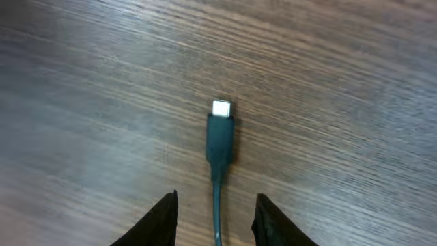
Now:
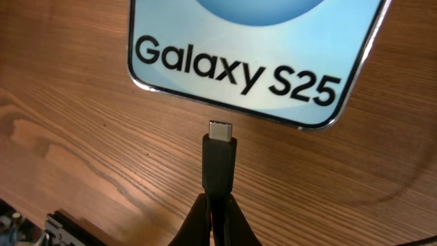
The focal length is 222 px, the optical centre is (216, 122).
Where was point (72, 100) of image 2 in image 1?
out of view
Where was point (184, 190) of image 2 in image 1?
out of view
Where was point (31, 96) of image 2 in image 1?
out of view
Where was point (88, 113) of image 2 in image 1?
out of view
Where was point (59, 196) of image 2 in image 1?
out of view
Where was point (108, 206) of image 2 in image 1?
out of view
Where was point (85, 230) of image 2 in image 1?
out of view
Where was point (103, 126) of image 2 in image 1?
out of view
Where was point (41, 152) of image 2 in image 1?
out of view
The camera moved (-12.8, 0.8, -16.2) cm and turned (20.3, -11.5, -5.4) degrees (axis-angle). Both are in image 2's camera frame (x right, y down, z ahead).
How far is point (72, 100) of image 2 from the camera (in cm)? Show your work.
Same point in image 1: out of view, so can't triangulate
Estimated depth ≈ 41.9 cm
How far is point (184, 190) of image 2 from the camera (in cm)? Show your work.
Same point in image 1: out of view, so can't triangulate
Estimated depth ≈ 33.0 cm
